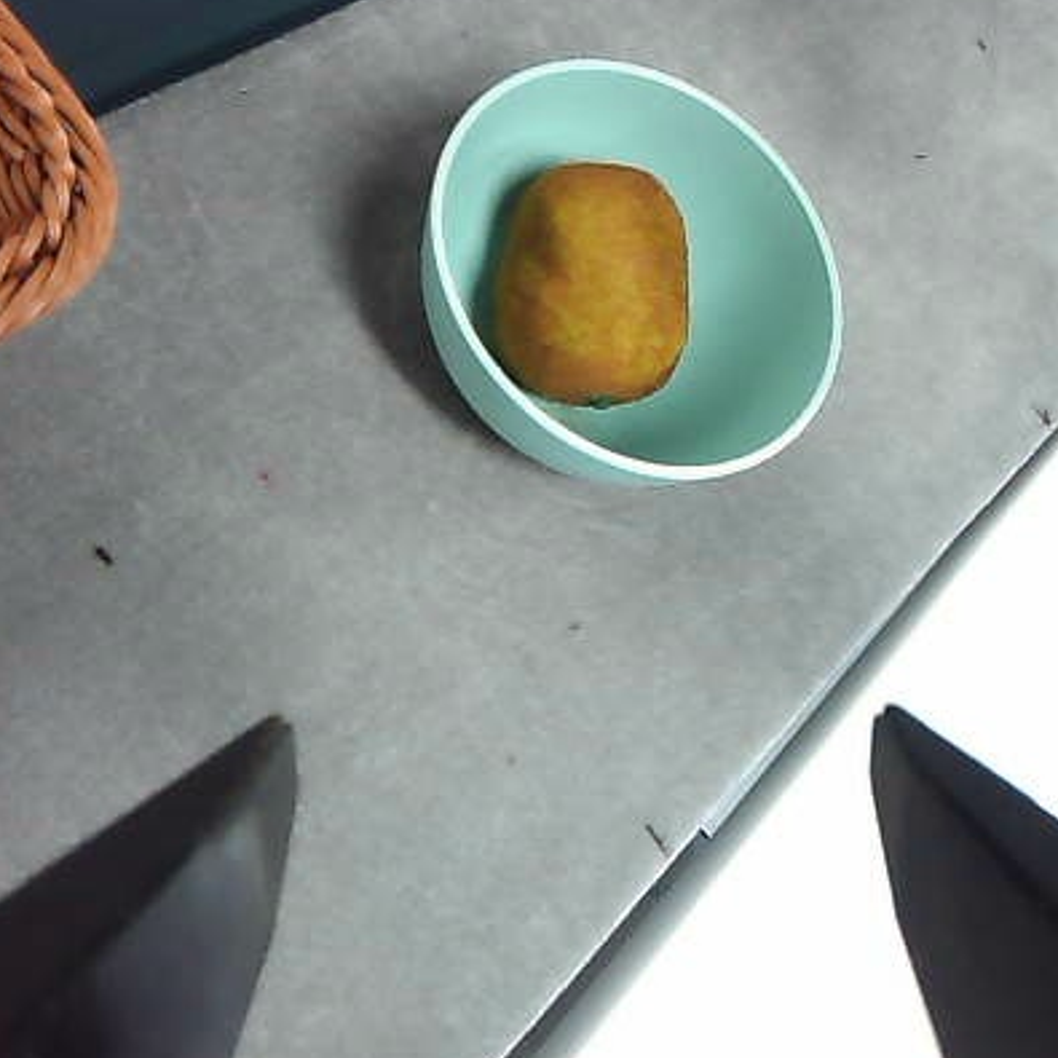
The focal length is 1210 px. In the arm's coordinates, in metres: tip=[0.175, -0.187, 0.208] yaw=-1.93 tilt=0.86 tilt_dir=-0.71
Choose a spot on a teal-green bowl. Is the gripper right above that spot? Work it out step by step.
Teal-green bowl: pixel (762, 384)
Spot straight below the gripper: (289, 902)
Offset right in the image ≈ 0.112 m
Offset up in the image ≈ 0.137 m
Image right, in the arm's axes = (cos(yaw), sin(yaw)) = (cos(-1.93), sin(-1.93)) = (-0.352, -0.936)
Image up, in the arm's axes = (-sin(yaw), cos(yaw)) = (0.936, -0.352)
Move = offset right × image right + offset up × image up = 0.112 × (-0.352, -0.936) + 0.137 × (0.936, -0.352) = (0.089, -0.153) m
New position = tip + move = (0.175, -0.187) + (0.089, -0.153) = (0.264, -0.340) m
Length of the move = √(0.089² + (-0.153)²) = 0.177 m
Lined up (within 0.02 m)? 0.177 ≥ 0.02, so no
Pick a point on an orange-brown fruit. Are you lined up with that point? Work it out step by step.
Orange-brown fruit: pixel (593, 285)
Spot straight below the gripper: (289, 902)
Offset right in the image ≈ 0.056 m
Offset up in the image ≈ 0.151 m
Image right, in the arm's axes = (cos(yaw), sin(yaw)) = (cos(-1.93), sin(-1.93)) = (-0.352, -0.936)
Image up, in the arm's axes = (-sin(yaw), cos(yaw)) = (0.936, -0.352)
Move = offset right × image right + offset up × image up = 0.056 × (-0.352, -0.936) + 0.151 × (0.936, -0.352) = (0.122, -0.106) m
New position = tip + move = (0.175, -0.187) + (0.122, -0.106) = (0.297, -0.293) m
Length of the move = √(0.122² + (-0.106)²) = 0.162 m
Lined up (within 0.02 m)? 0.162 ≥ 0.02, so no
